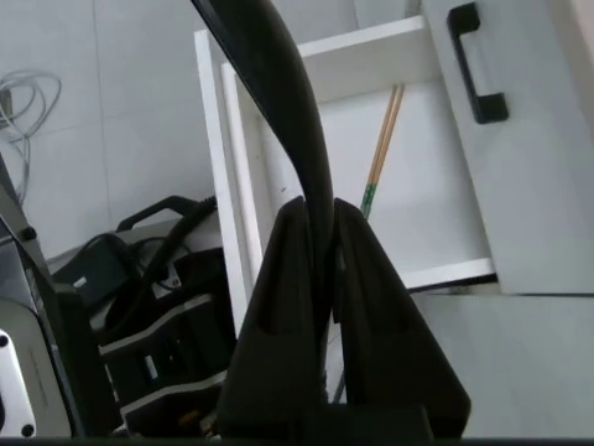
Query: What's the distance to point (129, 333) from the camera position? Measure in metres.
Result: 0.791 m
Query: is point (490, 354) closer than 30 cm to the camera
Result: Nope
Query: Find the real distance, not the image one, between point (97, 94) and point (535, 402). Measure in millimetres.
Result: 1279 mm
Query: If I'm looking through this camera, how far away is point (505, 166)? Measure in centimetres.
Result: 34.5 cm
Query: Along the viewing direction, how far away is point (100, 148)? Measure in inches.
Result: 45.6 in
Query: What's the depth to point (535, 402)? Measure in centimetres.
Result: 36.7 cm
